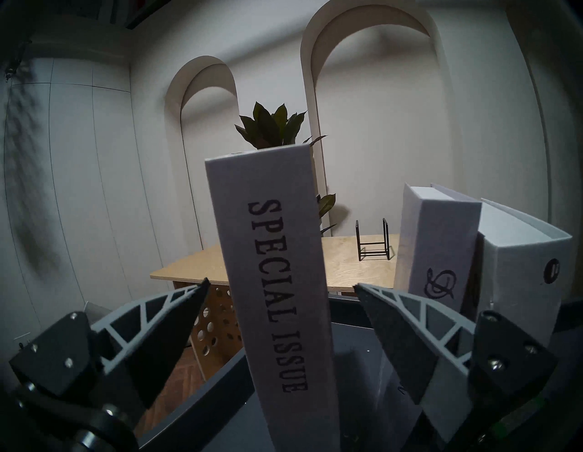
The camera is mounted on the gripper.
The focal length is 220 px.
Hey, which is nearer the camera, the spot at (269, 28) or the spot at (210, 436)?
The spot at (210, 436).
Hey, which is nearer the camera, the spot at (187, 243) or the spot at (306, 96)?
The spot at (306, 96).
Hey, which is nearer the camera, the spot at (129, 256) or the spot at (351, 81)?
The spot at (351, 81).
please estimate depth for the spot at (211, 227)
About 205 cm.
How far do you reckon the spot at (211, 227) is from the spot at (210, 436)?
About 195 cm.
